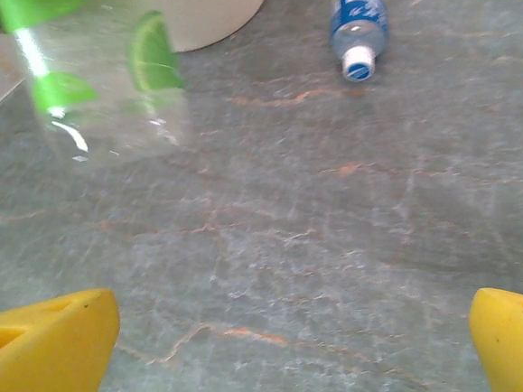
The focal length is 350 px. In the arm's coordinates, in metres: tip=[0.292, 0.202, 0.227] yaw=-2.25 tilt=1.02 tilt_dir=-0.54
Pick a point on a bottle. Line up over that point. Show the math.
Bottle: pixel (359, 31)
Going straight down, the gripper lands at: (357, 358)
Offset right in the picture ≈ 0.036 m
Offset up in the picture ≈ 0.295 m
Picture right, in the arm's axes = (cos(yaw), sin(yaw)) = (cos(-2.25), sin(-2.25)) = (-0.628, -0.778)
Picture up, in the arm's axes = (-sin(yaw), cos(yaw)) = (0.778, -0.628)
Move = offset right × picture right + offset up × picture up = 0.036 × (-0.628, -0.778) + 0.295 × (0.778, -0.628) = (0.207, -0.213) m
New position = tip + move = (0.292, 0.202) + (0.207, -0.213) = (0.499, -0.011) m
Length of the move = √(0.207² + (-0.213)²) = 0.297 m
Lined up already (within 0.02 m)? 0.297 ≥ 0.02, so no
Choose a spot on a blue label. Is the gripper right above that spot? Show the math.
Blue label: pixel (358, 5)
Going straight down, the gripper lands at: (357, 358)
Offset right in the picture ≈ 0.038 m
Offset up in the picture ≈ 0.325 m
Picture right, in the arm's axes = (cos(yaw), sin(yaw)) = (cos(-2.25), sin(-2.25)) = (-0.628, -0.778)
Picture up, in the arm's axes = (-sin(yaw), cos(yaw)) = (0.778, -0.628)
Move = offset right × picture right + offset up × picture up = 0.038 × (-0.628, -0.778) + 0.325 × (0.778, -0.628) = (0.229, -0.234) m
New position = tip + move = (0.292, 0.202) + (0.229, -0.234) = (0.521, -0.032) m
Length of the move = √(0.229² + (-0.234)²) = 0.327 m
Lined up (within 0.02 m)? 0.327 ≥ 0.02, so no
